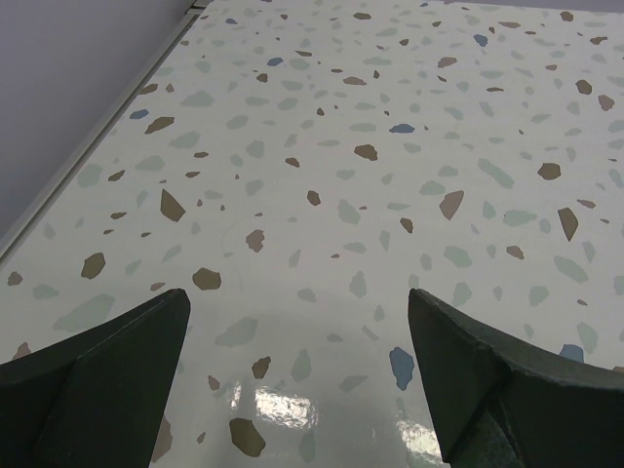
Prompt: Estimate, in the real 3D scene, the distance from pixel (49, 245) to pixel (404, 280). I need it in centimeters. A rough figure will do.
Response: 23 cm

Prompt: Give the depth of pixel (49, 245) relative to the camera. I need it in centimeters. A rough figure will do.
Response: 25 cm

Prompt: Compute the norm of the vector from pixel (256, 424) to pixel (352, 67). I need it in centimeters. A rough figure will do.
Response: 30 cm

Prompt: Tell me how far into the scene pixel (20, 427) sits, measured from the camera. I need it in centimeters. A rough figure will do.
Response: 6 cm

Prompt: Depth of pixel (256, 424) from the viewer? I need it in centimeters. A rough figure will do.
Response: 18 cm

